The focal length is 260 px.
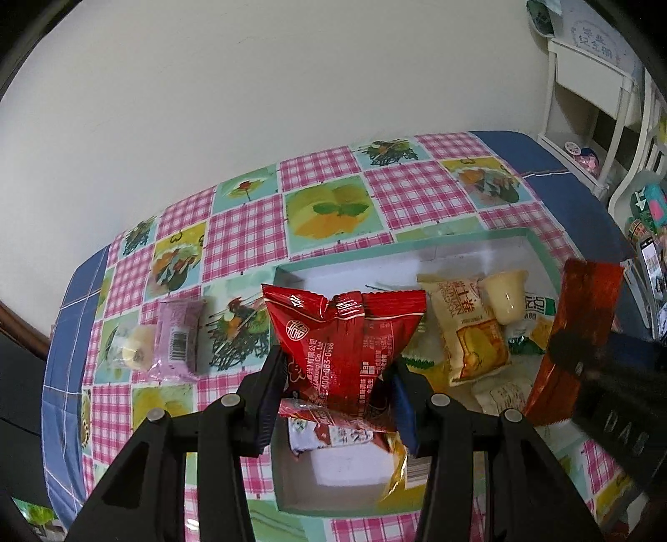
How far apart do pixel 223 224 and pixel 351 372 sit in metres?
0.339

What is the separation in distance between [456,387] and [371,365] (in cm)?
14.3

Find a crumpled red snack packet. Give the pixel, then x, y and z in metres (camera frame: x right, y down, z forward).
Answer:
(345, 338), at (0.005, 0.019, 0.092)

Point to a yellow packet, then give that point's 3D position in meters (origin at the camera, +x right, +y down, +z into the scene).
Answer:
[466,329], at (0.103, 0.033, 0.176)

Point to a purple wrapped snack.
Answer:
(179, 338)

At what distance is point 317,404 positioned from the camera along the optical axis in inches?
3.46

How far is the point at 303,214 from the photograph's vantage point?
32.6cm

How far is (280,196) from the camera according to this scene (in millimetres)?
356

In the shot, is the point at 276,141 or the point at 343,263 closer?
the point at 343,263

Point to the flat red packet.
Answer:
(579,329)

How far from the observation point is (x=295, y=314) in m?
0.101

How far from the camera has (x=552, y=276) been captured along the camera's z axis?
196mm

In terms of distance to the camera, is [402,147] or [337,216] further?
[402,147]

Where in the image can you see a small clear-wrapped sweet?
(133, 355)

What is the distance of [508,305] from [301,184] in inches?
12.46

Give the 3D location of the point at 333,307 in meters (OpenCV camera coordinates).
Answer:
(0.001, 0.008, 0.102)

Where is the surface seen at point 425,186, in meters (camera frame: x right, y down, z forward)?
(0.128, -0.138, 0.315)

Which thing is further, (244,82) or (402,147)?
(402,147)

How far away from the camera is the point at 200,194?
15.90 inches

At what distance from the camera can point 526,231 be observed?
22.4 cm

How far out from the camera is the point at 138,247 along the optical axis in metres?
0.378

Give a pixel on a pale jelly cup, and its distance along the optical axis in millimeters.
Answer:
(506, 294), 173 millimeters

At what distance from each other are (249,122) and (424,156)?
0.287 meters
